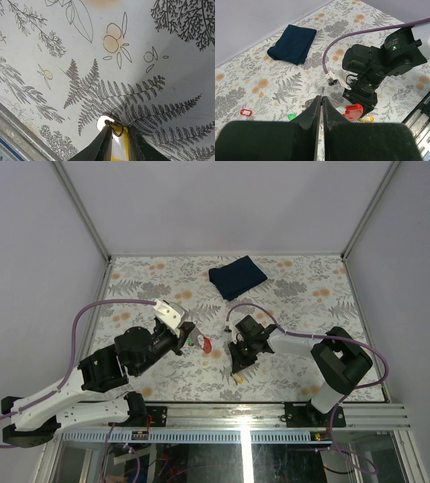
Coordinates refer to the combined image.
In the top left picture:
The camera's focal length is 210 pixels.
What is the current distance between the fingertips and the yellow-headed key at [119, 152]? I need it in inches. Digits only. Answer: 1.1
